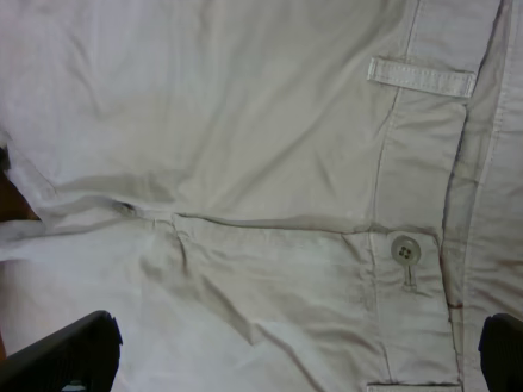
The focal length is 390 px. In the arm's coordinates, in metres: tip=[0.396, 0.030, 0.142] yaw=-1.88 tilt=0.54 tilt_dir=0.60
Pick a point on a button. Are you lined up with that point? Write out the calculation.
Button: at (405, 252)
Where the gripper would land: (408, 227)
Gap right in the picture ≈ -0.001 m
Gap up in the picture ≈ -0.015 m
Picture right, in the arm's axes = (cos(yaw), sin(yaw)) = (cos(-1.88), sin(-1.88)) = (-0.304, -0.953)
Picture up, in the arm's axes = (-sin(yaw), cos(yaw)) = (0.953, -0.304)
Move = gap right × picture right + gap up × picture up = -0.001 × (-0.304, -0.953) + (-0.015) × (0.953, -0.304) = (-0.014, 0.006) m
New position = tip + move = (0.396, 0.030) + (-0.014, 0.006) = (0.382, 0.036) m
Distance to move = √((-0.014)² + 0.006²) = 0.015 m
Lined up (within 0.02 m)? 0.015 < 0.02, so yes
